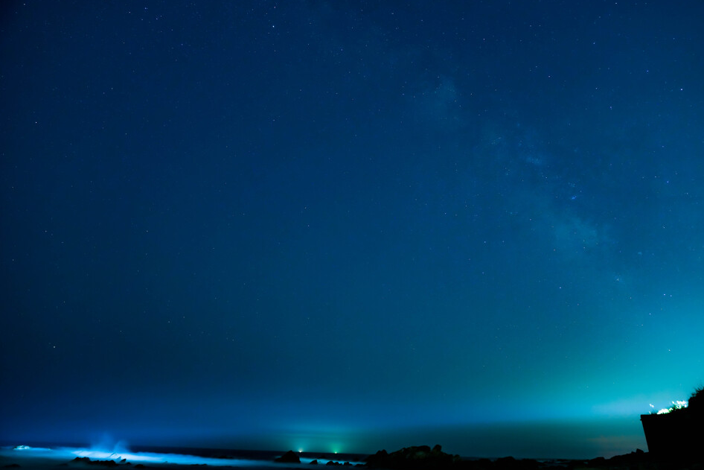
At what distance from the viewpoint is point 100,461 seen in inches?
1958

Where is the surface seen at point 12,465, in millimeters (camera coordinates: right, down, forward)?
(-31732, 21517, 38194)

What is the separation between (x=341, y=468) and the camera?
173 ft

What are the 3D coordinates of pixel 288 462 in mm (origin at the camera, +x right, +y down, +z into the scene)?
(-10538, 37904, 66803)

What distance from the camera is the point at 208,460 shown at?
7328 centimetres

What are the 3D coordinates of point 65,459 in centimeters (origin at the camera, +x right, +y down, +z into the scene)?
(-3720, 2918, 5297)

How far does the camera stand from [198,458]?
265 ft

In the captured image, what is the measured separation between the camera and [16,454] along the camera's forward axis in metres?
55.7

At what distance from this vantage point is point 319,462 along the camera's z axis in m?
69.0

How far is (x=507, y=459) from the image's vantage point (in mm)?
42969

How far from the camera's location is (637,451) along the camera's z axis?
104ft

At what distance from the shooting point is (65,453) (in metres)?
69.4
